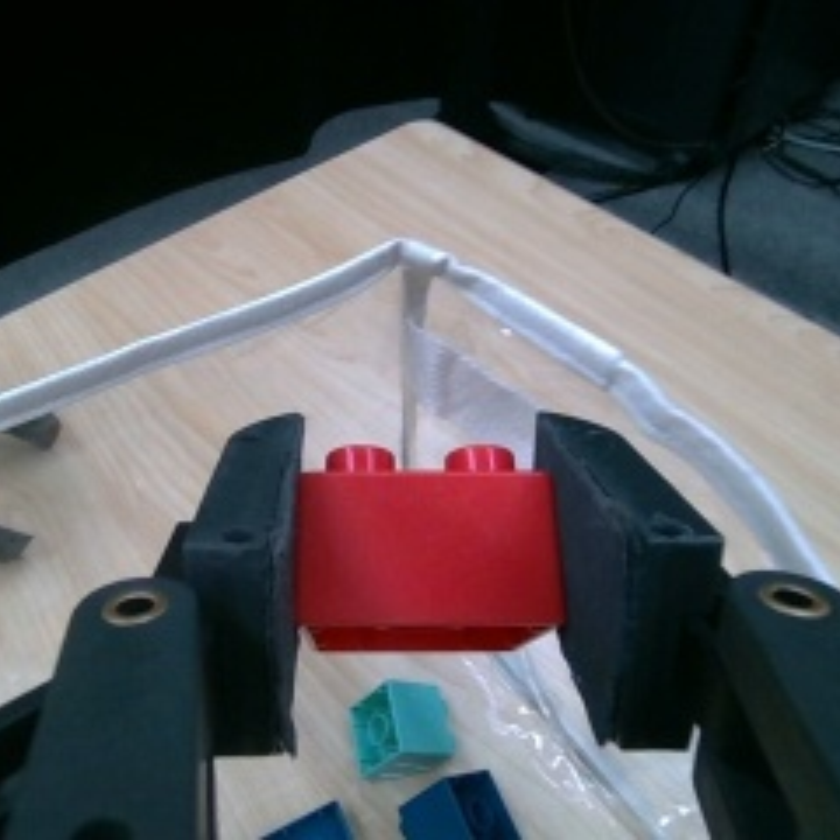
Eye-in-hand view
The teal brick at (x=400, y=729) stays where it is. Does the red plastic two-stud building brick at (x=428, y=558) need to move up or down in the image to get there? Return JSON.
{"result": "down"}
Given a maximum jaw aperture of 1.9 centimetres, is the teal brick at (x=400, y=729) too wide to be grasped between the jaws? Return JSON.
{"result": true}
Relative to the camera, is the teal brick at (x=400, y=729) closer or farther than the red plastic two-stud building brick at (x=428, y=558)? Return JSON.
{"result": "farther"}
